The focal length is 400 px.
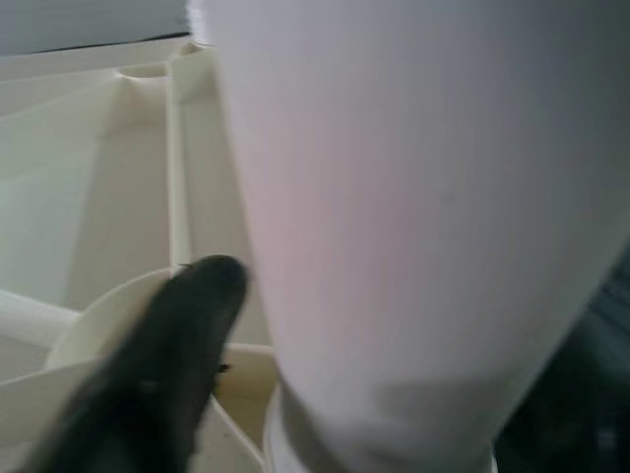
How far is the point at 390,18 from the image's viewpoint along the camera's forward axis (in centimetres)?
4.3

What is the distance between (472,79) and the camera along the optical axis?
0.05 meters

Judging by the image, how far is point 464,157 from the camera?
46mm

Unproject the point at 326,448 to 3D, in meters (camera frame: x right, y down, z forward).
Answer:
(0.002, 0.036, 0.066)

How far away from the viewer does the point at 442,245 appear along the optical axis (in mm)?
50

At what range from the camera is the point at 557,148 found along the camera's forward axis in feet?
0.14

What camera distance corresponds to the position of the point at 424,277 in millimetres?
52

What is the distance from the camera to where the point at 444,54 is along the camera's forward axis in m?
0.04

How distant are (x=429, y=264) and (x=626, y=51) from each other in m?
0.03

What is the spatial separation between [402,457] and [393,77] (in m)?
0.06

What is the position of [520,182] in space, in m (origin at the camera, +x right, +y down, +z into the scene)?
(0.024, -0.006, 0.045)

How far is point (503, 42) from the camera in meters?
0.04

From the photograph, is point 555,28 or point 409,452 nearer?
point 555,28

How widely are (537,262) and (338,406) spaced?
36mm

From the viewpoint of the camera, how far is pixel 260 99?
0.168 ft

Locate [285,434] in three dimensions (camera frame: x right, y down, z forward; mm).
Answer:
(-5, 37, 72)

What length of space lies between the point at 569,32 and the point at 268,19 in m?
0.03

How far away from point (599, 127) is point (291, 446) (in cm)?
6.7
